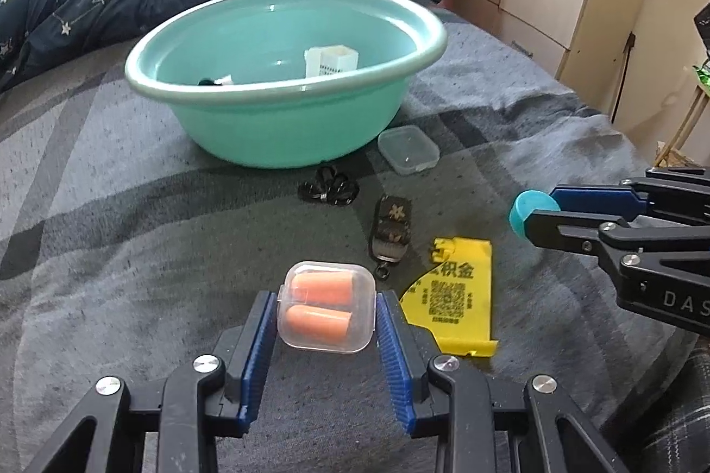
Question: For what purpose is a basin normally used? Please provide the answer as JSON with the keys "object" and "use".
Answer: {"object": "basin", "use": "holding water for washing"}

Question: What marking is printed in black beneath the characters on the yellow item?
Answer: A square QR code is printed beneath the characters.

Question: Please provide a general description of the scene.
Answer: Several small items and a large plastic tub rest on a grey fabric surface in an indoor room. In the foreground, the jaws of a gripper are positioned on either side of a small clear case, while another gripper on the right holds a small turquoise object. Pale furniture is visible in the background.

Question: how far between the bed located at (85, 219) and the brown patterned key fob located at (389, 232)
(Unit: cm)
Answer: 23.8 cm

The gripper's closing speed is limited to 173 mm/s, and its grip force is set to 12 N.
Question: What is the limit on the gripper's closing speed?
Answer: 173 mm/s

